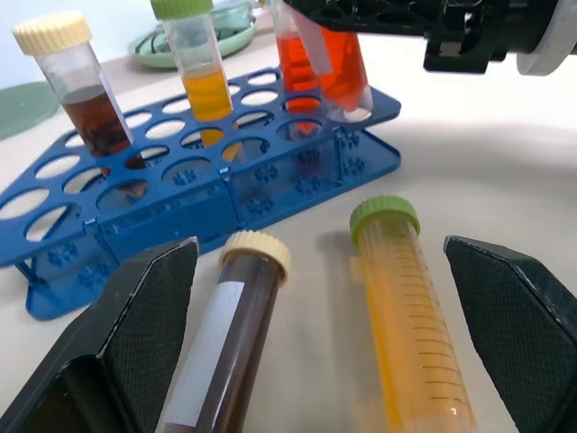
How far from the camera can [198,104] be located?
0.244 m

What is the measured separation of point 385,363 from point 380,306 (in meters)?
0.024

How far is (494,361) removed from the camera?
7.8 centimetres

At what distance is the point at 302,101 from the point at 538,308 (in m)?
0.219

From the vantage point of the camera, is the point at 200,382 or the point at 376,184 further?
the point at 376,184

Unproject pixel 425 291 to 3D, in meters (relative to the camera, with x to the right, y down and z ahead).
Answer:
(0.057, 0.031, 0.148)

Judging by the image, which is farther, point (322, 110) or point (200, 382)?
point (322, 110)

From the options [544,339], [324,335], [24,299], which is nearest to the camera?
[544,339]

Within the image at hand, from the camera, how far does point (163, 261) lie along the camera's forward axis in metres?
0.080

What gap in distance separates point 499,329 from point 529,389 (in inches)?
0.50

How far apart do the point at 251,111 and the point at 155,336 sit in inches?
7.97

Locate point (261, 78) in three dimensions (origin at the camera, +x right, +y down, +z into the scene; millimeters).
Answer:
(-23, -118, 301)

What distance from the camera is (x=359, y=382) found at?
0.141 metres

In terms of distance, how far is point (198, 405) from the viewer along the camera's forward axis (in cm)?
11.9

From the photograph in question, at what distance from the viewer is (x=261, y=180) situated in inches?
9.56

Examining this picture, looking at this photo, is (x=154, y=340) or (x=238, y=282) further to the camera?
(x=238, y=282)

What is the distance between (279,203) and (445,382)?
138 mm

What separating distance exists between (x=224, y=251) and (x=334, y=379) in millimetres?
74

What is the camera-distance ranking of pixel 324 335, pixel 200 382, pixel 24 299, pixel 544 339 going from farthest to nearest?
pixel 24 299, pixel 324 335, pixel 200 382, pixel 544 339

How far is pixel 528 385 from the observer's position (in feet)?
0.220

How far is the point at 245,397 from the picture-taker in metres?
0.128

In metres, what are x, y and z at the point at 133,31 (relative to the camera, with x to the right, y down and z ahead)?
(-0.241, -0.292, 0.550)

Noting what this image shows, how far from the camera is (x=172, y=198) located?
0.188m
